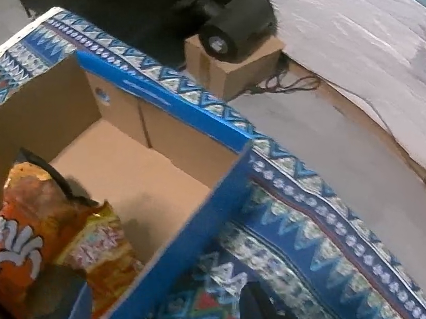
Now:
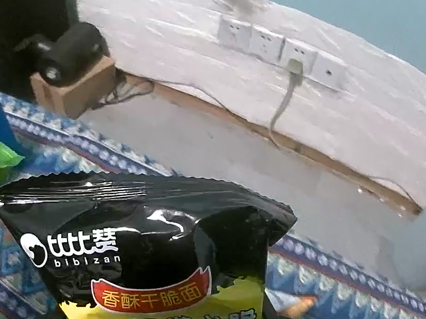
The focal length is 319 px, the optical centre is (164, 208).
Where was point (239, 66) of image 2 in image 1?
[422, 102]
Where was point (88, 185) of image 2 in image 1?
moved
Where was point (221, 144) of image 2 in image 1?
[380, 175]
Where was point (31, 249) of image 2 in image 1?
moved
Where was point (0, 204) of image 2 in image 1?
moved
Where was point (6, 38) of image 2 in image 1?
out of view
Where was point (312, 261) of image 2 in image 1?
out of view
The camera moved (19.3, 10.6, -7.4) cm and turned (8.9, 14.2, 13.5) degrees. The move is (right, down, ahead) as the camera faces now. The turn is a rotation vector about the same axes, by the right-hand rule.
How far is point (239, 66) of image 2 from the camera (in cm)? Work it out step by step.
Same point in image 1: (422, 102)
Lens distortion: too large to triangulate
Depth by eye ≈ 77.7 cm
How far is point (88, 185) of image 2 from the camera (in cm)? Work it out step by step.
Same point in image 1: it moved, so can't triangulate
Depth by eye ≈ 8.4 cm
